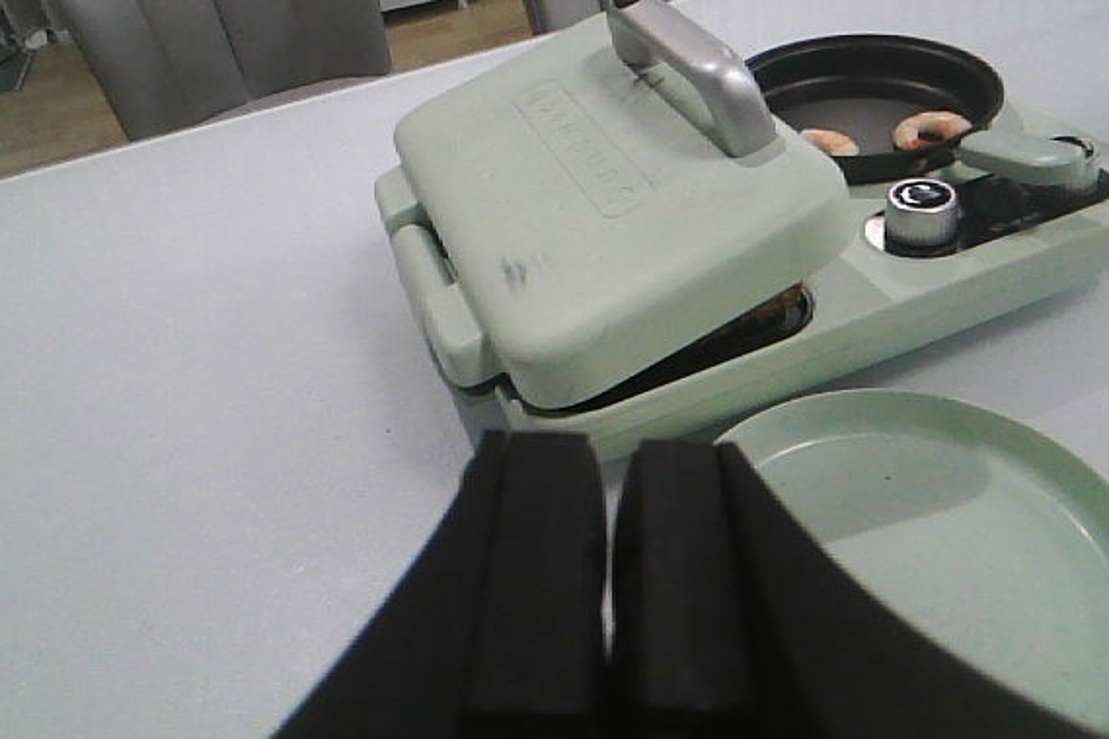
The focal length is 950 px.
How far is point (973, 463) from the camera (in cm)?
41.5
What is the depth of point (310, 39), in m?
1.648
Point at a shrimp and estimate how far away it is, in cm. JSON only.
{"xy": [932, 127], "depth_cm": 54.9}
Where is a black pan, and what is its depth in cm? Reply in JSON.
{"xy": [854, 84], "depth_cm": 62.0}
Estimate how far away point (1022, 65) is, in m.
0.740
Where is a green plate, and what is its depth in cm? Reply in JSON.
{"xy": [971, 523], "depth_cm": 39.0}
